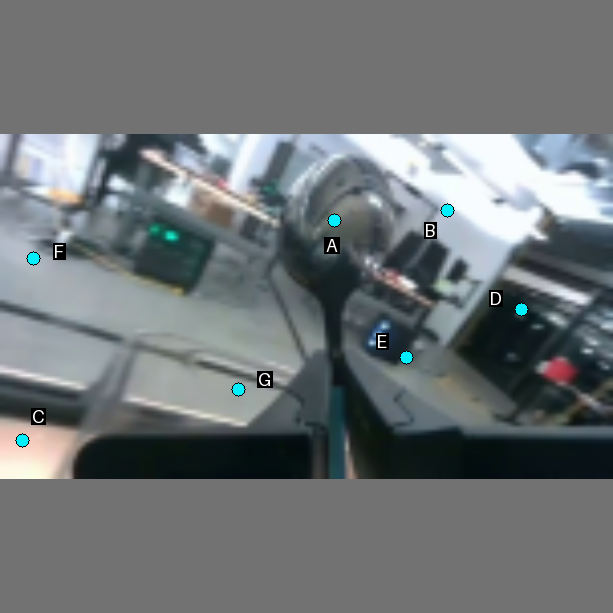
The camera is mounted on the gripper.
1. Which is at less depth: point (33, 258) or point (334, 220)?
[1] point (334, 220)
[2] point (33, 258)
1
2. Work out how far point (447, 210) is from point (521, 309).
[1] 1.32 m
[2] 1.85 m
2
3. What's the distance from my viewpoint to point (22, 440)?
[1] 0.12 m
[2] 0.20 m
2
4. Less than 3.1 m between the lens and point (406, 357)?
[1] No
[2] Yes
1
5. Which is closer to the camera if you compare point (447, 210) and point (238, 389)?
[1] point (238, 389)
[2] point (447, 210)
1
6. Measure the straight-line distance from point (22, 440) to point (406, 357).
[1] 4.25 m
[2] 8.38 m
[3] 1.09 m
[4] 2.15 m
1
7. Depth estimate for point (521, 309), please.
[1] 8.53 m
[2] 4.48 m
2
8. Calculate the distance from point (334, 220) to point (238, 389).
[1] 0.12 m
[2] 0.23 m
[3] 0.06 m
2
